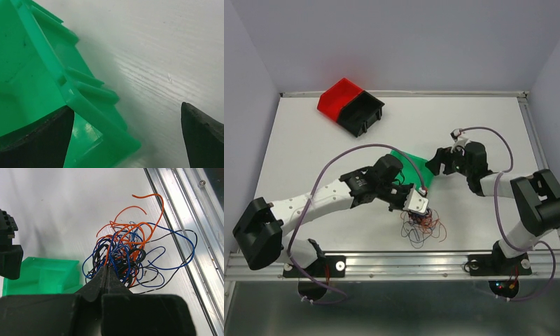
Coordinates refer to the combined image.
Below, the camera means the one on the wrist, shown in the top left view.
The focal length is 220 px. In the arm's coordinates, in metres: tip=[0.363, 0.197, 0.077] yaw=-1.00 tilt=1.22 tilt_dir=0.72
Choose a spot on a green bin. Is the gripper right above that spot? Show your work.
Green bin: pixel (12, 74)
Spot straight below the gripper: (151, 119)
Error right in the picture ≈ -0.164 m
Error up in the picture ≈ 0.060 m
Picture right, in the arm's axes = (cos(yaw), sin(yaw)) = (cos(-1.00), sin(-1.00)) = (0.540, -0.841)
Picture up, in the arm's axes = (-sin(yaw), cos(yaw)) = (0.841, 0.540)
Move = error right × picture right + error up × picture up = -0.164 × (0.540, -0.841) + 0.060 × (0.841, 0.540) = (-0.038, 0.170) m
Target = tip + move = (0.363, 0.197) + (-0.038, 0.170) = (0.325, 0.367) m
Length of the move = √((-0.038)² + 0.170²) = 0.174 m
Lined up (within 0.02 m)? 0.174 ≥ 0.02, so no
